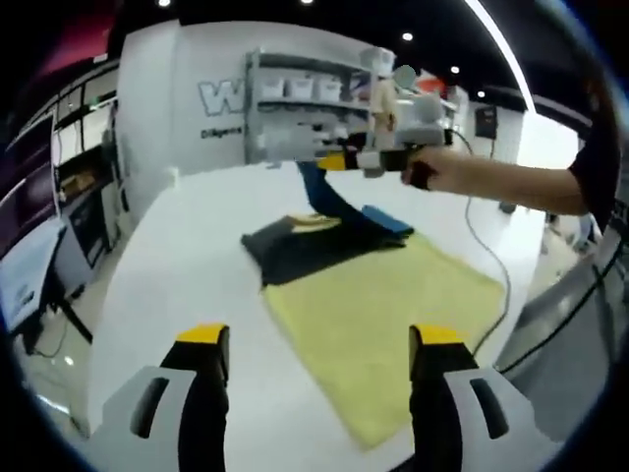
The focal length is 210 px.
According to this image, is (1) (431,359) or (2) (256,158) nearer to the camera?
(1) (431,359)

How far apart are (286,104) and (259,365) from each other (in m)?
2.764

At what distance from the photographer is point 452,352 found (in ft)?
0.230

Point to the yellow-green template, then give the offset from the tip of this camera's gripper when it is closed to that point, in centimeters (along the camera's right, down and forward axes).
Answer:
(393, 325), offset (9.8, 6.5, 11.7)

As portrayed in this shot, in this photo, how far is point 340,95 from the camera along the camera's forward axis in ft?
8.776

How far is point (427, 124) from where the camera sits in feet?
0.715

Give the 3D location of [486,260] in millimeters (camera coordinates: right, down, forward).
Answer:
(393, 56, 377)

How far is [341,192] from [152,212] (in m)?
0.631

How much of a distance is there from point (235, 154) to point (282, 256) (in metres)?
2.553

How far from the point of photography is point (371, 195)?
681 millimetres

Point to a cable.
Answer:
[507, 285]

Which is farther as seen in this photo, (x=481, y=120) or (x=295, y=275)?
(x=481, y=120)

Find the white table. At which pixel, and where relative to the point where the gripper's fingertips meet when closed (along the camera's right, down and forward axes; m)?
(177, 285), offset (-0.226, 0.029, 0.151)

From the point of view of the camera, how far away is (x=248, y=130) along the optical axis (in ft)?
7.678

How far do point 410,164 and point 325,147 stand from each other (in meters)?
2.252

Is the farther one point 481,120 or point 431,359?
point 481,120

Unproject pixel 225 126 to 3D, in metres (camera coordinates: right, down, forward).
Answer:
(-1.183, -1.385, 2.190)

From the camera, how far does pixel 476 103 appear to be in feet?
11.042

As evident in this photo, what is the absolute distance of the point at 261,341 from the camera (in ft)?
0.710

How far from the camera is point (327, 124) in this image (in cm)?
279.0
